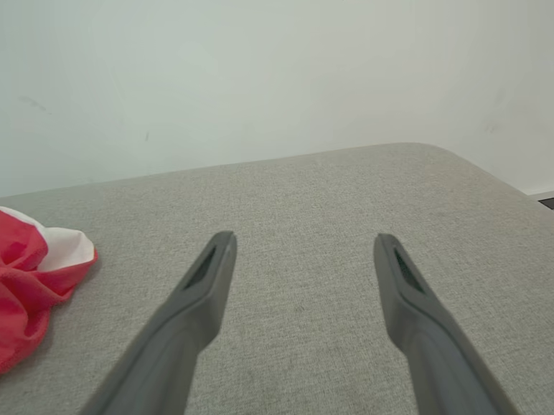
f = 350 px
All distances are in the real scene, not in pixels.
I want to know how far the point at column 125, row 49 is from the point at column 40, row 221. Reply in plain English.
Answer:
Around 333 mm, point to point.
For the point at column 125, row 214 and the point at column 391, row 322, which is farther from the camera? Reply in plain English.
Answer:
Farther: the point at column 125, row 214
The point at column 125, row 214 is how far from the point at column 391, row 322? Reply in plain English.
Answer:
312 mm or so.
